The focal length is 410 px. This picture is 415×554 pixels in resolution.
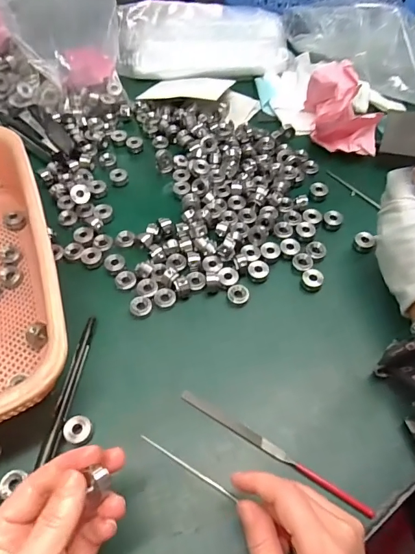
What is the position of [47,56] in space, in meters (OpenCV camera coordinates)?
(-0.190, -0.262, 0.491)

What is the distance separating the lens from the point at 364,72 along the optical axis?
1.725 feet

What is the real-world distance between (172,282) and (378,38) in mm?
408

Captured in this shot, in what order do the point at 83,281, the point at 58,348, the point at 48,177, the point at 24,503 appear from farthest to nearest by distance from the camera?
the point at 48,177 > the point at 83,281 > the point at 58,348 > the point at 24,503

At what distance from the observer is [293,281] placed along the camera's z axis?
393 millimetres

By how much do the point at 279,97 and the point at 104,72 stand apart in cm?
22.6

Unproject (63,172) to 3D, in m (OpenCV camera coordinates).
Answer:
(-0.162, -0.117, 0.465)

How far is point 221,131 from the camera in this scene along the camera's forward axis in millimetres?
483

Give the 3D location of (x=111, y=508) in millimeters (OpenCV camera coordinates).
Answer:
(-51, 123, 221)

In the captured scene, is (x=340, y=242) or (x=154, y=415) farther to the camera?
(x=340, y=242)

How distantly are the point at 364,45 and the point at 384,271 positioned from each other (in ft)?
1.04

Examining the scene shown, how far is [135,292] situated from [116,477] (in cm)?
15.7

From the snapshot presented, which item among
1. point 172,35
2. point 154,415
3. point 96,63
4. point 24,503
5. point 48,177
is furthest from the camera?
point 172,35

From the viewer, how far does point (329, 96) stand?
1.563 feet

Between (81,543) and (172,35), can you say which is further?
(172,35)

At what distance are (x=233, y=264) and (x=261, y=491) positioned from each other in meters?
0.20

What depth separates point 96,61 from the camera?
500 millimetres

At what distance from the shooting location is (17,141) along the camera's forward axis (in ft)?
1.27

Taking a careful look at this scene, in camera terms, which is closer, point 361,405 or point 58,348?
point 58,348

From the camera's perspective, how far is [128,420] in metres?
0.32

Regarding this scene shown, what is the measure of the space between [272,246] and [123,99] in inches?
11.37

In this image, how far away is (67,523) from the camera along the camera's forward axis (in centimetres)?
20.5

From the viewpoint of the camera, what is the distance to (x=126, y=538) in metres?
0.28
